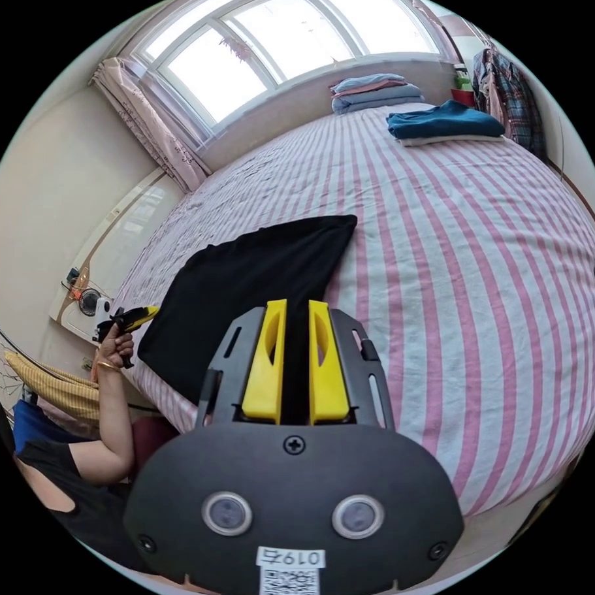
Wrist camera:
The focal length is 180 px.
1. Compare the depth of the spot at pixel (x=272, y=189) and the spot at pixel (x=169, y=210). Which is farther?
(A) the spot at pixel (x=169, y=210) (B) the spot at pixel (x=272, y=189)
A
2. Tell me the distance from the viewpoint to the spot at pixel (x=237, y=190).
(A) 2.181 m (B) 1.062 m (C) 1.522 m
B
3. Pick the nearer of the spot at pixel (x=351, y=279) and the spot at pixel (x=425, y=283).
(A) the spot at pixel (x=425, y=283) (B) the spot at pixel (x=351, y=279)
A
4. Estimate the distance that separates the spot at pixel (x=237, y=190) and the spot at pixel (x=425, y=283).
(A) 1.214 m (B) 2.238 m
A
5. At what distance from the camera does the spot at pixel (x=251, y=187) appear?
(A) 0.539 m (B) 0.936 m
B
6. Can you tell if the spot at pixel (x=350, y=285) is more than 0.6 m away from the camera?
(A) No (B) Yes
A
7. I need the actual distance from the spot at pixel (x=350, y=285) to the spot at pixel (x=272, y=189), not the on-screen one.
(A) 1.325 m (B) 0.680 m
B
